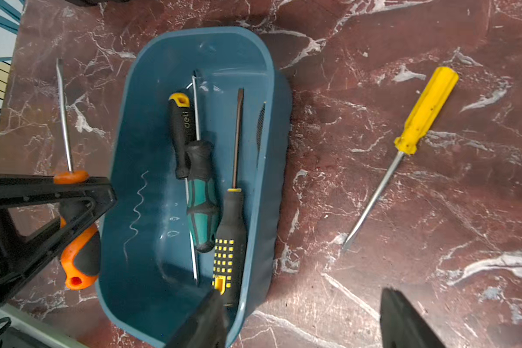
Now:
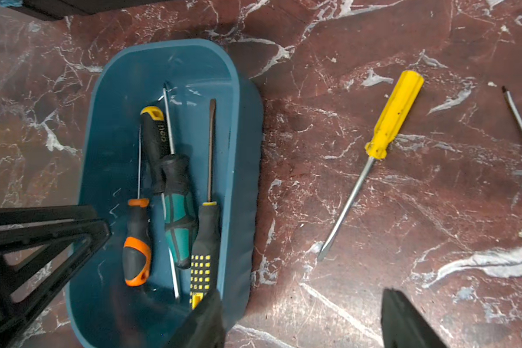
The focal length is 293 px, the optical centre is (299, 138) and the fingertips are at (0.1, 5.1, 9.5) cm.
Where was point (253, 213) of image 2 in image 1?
[278, 201]
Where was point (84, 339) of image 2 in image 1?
[110, 312]
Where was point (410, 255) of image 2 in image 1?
[436, 252]
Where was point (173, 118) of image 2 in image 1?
[200, 105]
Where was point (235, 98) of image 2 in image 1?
[269, 86]
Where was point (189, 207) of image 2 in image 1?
[210, 193]
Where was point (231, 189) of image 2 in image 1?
[262, 176]
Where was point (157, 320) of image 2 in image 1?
[178, 300]
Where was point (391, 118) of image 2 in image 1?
[423, 114]
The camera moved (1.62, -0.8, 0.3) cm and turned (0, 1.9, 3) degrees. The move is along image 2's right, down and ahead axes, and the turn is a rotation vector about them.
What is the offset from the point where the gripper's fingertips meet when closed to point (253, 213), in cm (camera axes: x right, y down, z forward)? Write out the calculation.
Same point in image 1: (278, 201)
Lens distortion: small
Corrected for the turn = (278, 201) rotated by (0, -1.9, -3) degrees = (272, 202)
Shift in x = 272 − 253 = 19 px
Pixels from centre = 272 − 299 = -27 px
Depth = (focal length × move right − pixels from centre × move ahead) / shift = (293 × 1.62 − (-27) × 0.3) / 19 = (474.66 − (-8.1)) / 19 = 482.76 / 19 = 25.4 cm
Right of the camera ≈ -4.0 cm
Down from the camera ≈ 6.0 cm
From the fingertips = (right, down, depth) − fingertips = (-4.0, 6.0, 25.4) − (0.1, 5.1, 9.5) = (-4.1, 0.9, 15.9) cm
Between the fingers? no
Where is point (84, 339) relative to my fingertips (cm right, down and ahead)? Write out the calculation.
Same point in image 1: (110, 312)
Lens distortion: small
Corrected for the turn = (110, 312) rotated by (0, -1.9, -3) degrees = (106, 326)
Shift in x = 106 − 84 = 22 px
Pixels from centre = 106 − 299 = -193 px
Depth = (focal length × move right − pixels from centre × move ahead) / shift = (293 × 1.62 − (-193) × 0.3) / 22 = (474.66 − (-57.9)) / 22 = 532.56 / 22 = 24.2 cm
Right of the camera ≈ -17.8 cm
Down from the camera ≈ 15.6 cm
From the fingertips = (right, down, depth) − fingertips = (-17.8, 15.6, 24.2) − (0.1, 5.1, 9.5) = (-17.9, 10.5, 14.7) cm
Between the fingers? no
